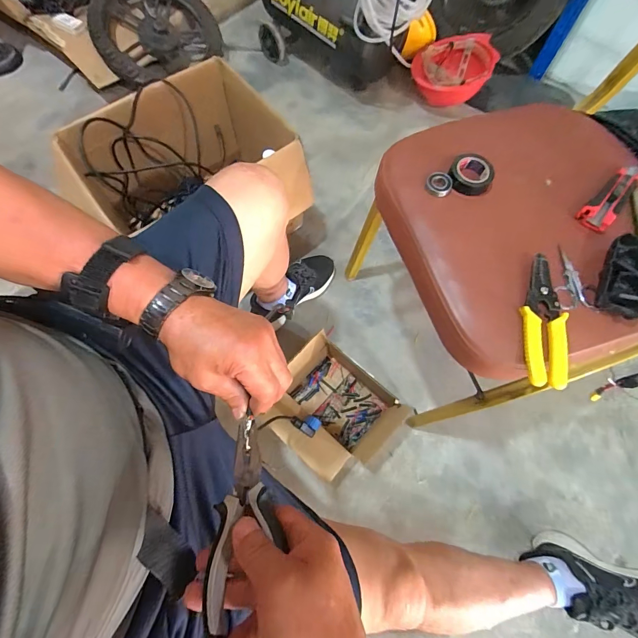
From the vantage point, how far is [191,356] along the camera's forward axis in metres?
0.29

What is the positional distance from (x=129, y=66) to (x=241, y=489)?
122.6 centimetres

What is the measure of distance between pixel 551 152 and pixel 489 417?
1.910 ft

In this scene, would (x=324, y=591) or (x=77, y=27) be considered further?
(x=77, y=27)

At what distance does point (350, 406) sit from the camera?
31.76 inches

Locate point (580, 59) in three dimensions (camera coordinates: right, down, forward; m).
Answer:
(0.863, -0.858, 1.161)

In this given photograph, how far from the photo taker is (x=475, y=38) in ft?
3.50

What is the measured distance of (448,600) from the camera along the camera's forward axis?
19.45 inches

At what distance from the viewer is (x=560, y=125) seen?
1.759ft

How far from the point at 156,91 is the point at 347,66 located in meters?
0.61

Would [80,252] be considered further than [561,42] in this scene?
No

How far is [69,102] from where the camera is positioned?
1.13 meters

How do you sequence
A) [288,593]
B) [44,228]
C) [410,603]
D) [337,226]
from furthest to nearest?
1. [337,226]
2. [410,603]
3. [44,228]
4. [288,593]

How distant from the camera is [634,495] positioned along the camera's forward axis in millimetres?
770

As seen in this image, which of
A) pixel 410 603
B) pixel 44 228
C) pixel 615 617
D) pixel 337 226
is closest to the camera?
pixel 44 228

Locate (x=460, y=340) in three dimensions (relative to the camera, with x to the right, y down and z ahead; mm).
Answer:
(172, 26, 426)

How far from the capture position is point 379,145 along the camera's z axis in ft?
3.61

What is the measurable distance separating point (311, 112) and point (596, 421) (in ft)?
3.83

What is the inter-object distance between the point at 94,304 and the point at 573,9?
1468mm

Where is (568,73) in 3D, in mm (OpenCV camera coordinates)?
(857, -841, 1207)

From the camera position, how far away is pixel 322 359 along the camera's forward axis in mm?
850

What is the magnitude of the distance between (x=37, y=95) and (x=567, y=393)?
1763mm

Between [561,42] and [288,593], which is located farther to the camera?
[561,42]
